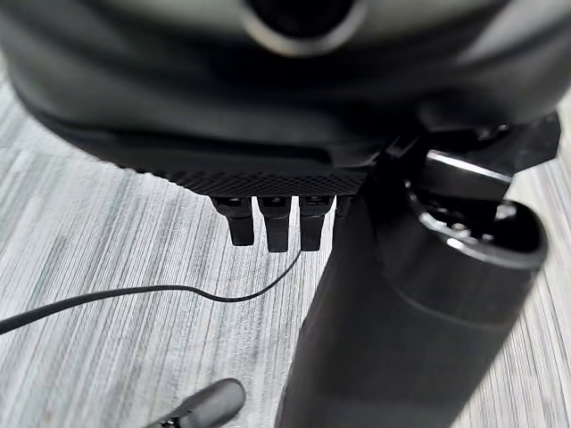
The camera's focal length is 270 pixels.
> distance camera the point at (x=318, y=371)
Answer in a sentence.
The point at (x=318, y=371) is at a depth of 80 mm.
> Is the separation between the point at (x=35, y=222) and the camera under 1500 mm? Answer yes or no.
Yes.
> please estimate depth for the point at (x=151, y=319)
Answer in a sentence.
The distance between the lens and the point at (x=151, y=319) is 561 mm.
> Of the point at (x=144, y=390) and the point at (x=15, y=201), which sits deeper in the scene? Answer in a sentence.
Between the point at (x=144, y=390) and the point at (x=15, y=201), the greater distance from the camera belongs to the point at (x=15, y=201).
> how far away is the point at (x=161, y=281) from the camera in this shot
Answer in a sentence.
The estimated depth of the point at (x=161, y=281) from the camera is 598 mm.
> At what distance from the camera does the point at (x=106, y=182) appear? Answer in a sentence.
From where the picture was taken, the point at (x=106, y=182) is about 685 mm away.
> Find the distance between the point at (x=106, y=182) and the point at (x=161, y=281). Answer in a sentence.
A string stretched from the point at (x=106, y=182) to the point at (x=161, y=281) would measure 308 mm.
